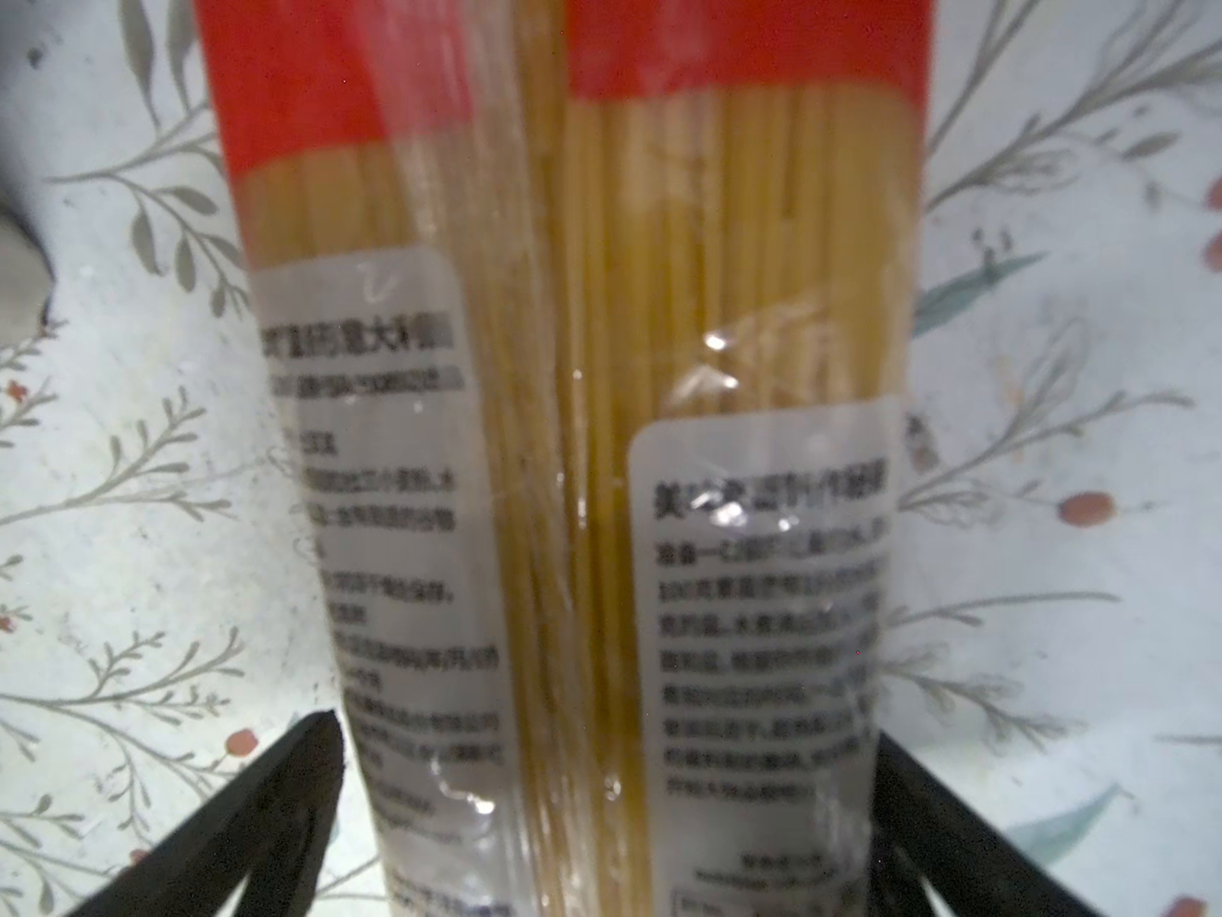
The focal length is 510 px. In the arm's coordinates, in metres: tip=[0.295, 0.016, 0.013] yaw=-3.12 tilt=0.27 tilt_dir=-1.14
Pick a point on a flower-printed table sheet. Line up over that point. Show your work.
Flower-printed table sheet: pixel (1111, 663)
Spot straight below the gripper: (581, 718)
Error right in the image: about 0.090 m
Error up in the image: about 0.017 m
Image right, in the arm's axes = (cos(yaw), sin(yaw)) = (cos(-3.12), sin(-3.12)) = (-1.000, -0.022)
Image up, in the arm's axes = (-sin(yaw), cos(yaw)) = (0.022, -1.000)
Move = error right * image right + error up * image up = 0.090 * (-1.000, -0.022) + 0.017 * (0.022, -1.000) = (-0.090, -0.019) m
New position = tip + move = (0.295, 0.016) + (-0.090, -0.019) = (0.205, -0.003) m
Distance to move = sqrt((-0.090)^2 + (-0.019)^2) = 0.092 m
Lined up before the move (within 0.02 m)? 0.092 >= 0.02, so no
